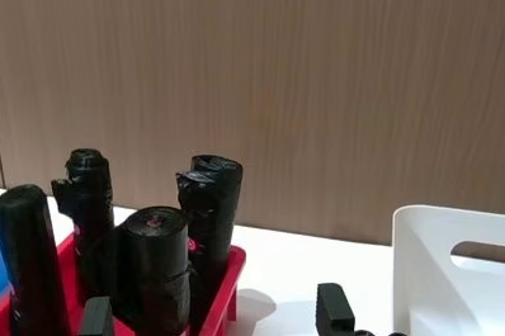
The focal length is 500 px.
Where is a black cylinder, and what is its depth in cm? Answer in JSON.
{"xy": [41, 325], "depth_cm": 39.0}
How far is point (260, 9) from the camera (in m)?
0.551
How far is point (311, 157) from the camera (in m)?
0.596
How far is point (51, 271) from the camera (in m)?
0.384
